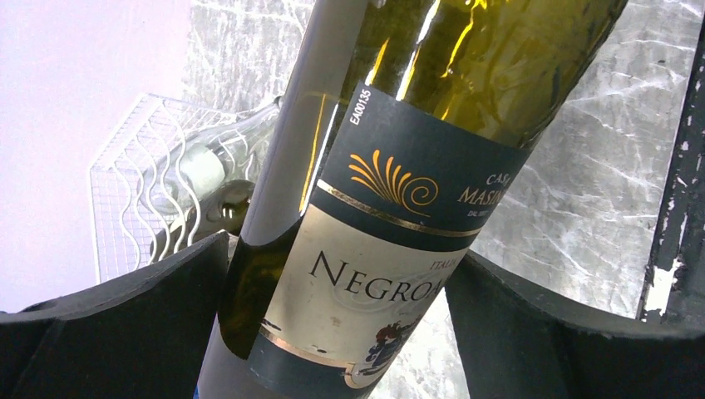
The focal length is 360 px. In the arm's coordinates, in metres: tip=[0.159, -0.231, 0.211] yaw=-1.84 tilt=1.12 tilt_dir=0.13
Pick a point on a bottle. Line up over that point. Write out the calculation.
Bottle: at (431, 83)
Where the gripper would land: (336, 243)
Error right in the image ≈ 0.062 m
Error up in the image ≈ 0.040 m
Image right, in the arm's axes = (cos(yaw), sin(yaw)) = (cos(-1.84), sin(-1.84)) = (-0.266, -0.964)
Image up, in the arm's axes = (-sin(yaw), cos(yaw)) = (0.964, -0.266)
Move = error right × image right + error up × image up = 0.062 × (-0.266, -0.964) + 0.040 × (0.964, -0.266) = (0.022, -0.070) m
Goal = tip + move = (0.159, -0.231) + (0.022, -0.070) = (0.181, -0.301) m
Length of the move = √(0.022² + (-0.070)²) = 0.073 m
Lined up already (within 0.02 m)? 0.073 ≥ 0.02, so no
